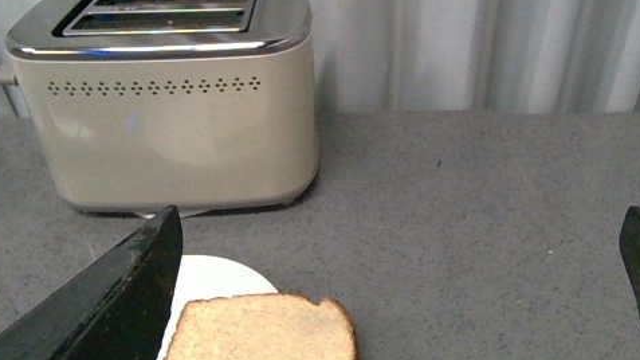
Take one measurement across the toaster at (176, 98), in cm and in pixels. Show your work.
True size ~ 23.9 cm
Edge pixels: (24, 98), (313, 98)
Size in the image = 313 - 24 = 289 px
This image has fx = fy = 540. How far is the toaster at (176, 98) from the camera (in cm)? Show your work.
Distance = focal length * true size / size in the image = 540 * 23.9 / 289 = 44.7 cm
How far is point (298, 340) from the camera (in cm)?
36.0
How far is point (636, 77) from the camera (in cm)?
65.9
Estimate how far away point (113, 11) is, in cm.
47.0
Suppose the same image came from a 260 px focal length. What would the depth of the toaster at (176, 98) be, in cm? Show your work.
Distance = focal length * true size / size in the image = 260 * 23.9 / 289 = 21.5 cm
